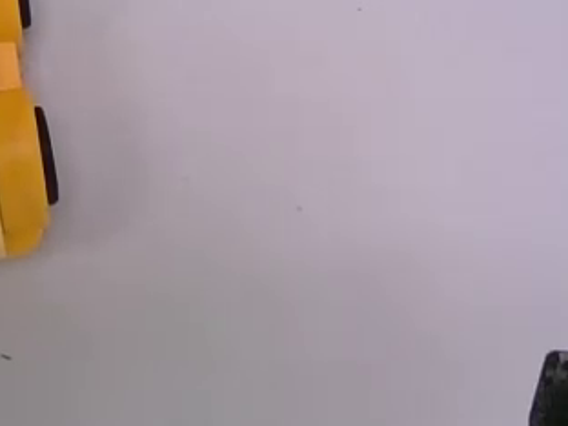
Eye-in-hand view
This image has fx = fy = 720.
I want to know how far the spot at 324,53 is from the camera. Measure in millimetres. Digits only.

223

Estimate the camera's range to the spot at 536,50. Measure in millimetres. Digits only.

251

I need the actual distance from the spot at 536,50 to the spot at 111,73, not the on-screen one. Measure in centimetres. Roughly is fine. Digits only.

14

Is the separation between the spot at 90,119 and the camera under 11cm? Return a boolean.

False

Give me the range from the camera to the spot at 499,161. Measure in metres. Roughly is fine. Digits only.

0.25

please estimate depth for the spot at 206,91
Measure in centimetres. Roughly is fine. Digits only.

21

